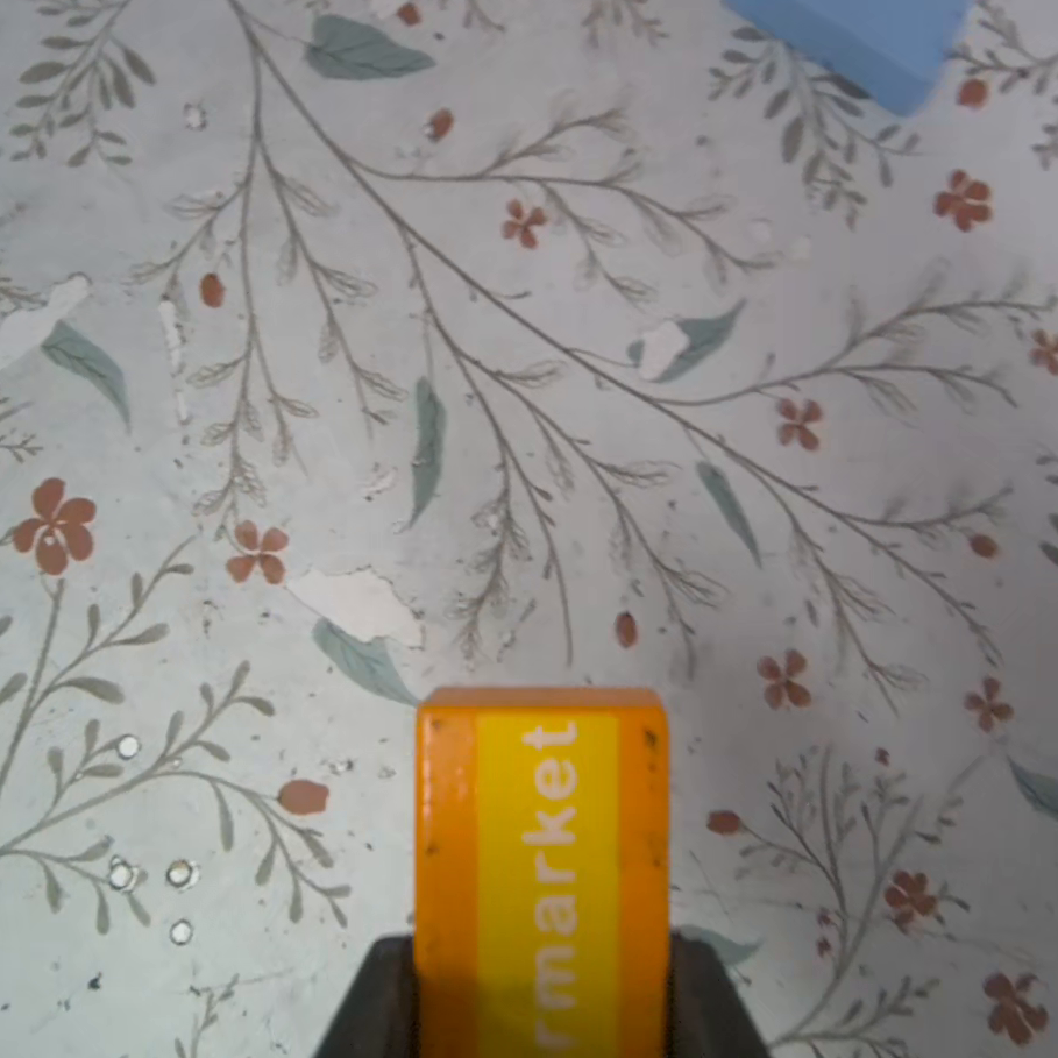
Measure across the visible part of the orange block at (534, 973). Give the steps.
Actual size ≈ 2.6 cm
Opposite edges: (417, 973), (666, 973)
Apparent size = 666 − 417 = 249 px
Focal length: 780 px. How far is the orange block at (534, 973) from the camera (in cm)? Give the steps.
Distance = focal length × actual size / apparent size = 780 × 2.6 / 249 = 8.1 cm
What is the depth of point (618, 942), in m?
0.082
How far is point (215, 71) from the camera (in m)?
0.200
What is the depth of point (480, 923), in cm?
8.2
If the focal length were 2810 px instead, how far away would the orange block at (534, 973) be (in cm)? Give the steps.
Distance = focal length × actual size / apparent size = 2810 × 2.6 / 249 = 29.3 cm
